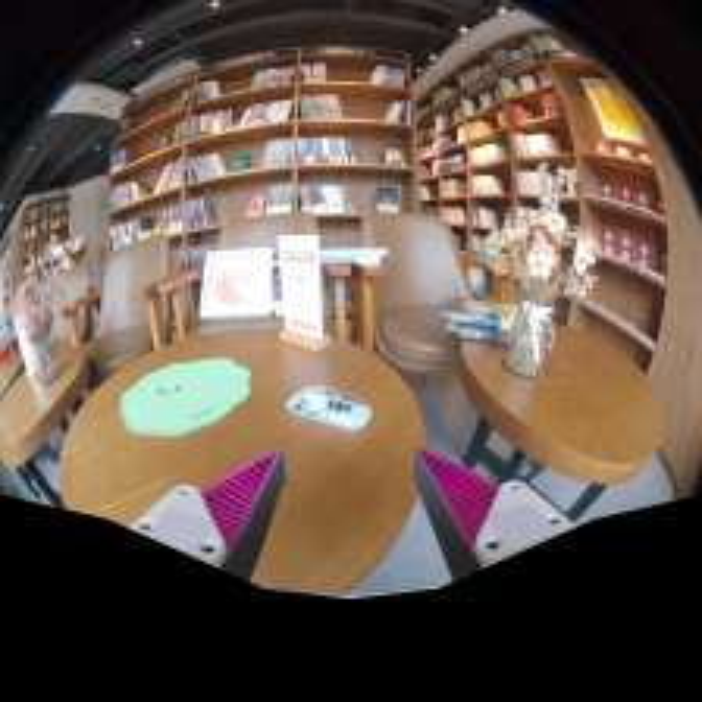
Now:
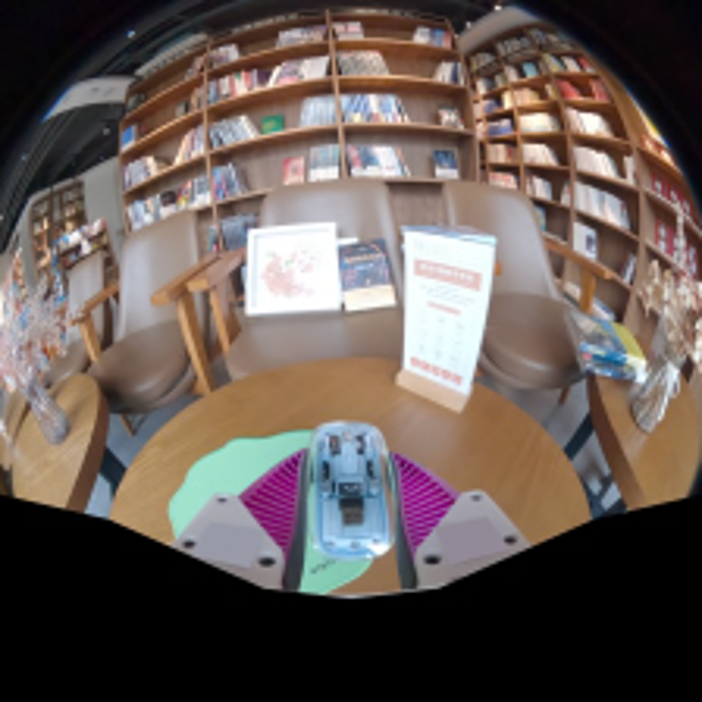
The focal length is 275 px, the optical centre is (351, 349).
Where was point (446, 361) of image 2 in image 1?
[306, 317]
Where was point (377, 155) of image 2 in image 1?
[325, 193]
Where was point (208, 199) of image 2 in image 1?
[180, 227]
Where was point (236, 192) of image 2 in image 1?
[203, 223]
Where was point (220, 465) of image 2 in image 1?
[159, 376]
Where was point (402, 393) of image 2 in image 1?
[281, 342]
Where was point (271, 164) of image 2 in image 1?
[235, 200]
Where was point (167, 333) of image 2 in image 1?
[137, 332]
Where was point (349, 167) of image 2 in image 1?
[300, 205]
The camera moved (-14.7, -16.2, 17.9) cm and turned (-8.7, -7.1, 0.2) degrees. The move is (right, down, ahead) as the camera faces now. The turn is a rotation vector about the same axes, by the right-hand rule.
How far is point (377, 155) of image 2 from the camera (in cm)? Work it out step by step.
In image 1: (325, 193)
Lens distortion: too large to triangulate
Depth ≈ 137.3 cm
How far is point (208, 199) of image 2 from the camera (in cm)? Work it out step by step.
In image 1: (180, 227)
Lens distortion: too large to triangulate
Depth ≈ 149.3 cm
